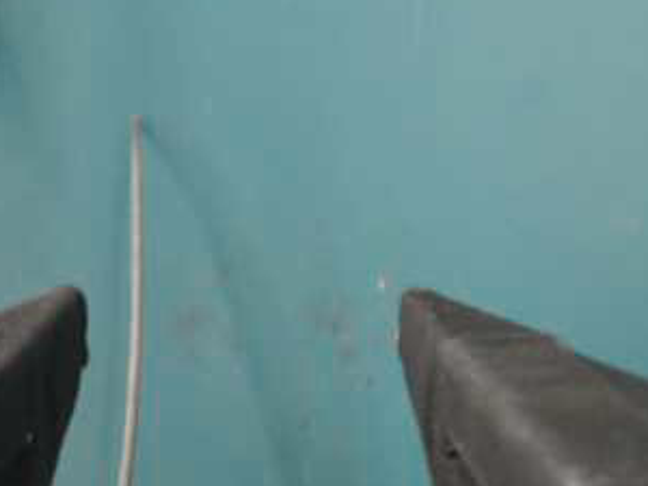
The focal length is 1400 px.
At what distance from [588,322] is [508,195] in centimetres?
3.6

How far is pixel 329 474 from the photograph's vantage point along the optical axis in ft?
0.949

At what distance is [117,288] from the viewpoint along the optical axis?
1.024 ft

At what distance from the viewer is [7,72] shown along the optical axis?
1.129ft

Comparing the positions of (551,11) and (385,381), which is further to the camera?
(551,11)

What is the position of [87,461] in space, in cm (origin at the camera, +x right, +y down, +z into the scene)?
(-5.0, 4.6, 29.2)

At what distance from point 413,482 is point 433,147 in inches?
3.29

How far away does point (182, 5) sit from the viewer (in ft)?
1.162

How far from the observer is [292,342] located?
305 millimetres

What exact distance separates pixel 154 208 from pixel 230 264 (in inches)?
0.92

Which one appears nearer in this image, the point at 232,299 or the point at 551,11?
the point at 232,299

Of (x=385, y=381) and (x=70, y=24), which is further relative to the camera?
(x=70, y=24)

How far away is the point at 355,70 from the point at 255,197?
4.4 cm

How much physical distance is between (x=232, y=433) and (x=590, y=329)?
81mm

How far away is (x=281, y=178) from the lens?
0.327 m

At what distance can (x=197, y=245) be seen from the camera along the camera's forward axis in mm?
317

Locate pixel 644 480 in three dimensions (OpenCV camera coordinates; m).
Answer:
(0.019, 0.014, 0.086)

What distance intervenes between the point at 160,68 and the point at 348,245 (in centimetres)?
6.8

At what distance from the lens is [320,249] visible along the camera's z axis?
1.040 feet

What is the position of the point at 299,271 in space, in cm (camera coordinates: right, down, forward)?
(-0.6, 0.6, 31.4)

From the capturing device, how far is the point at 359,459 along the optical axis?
0.291 m
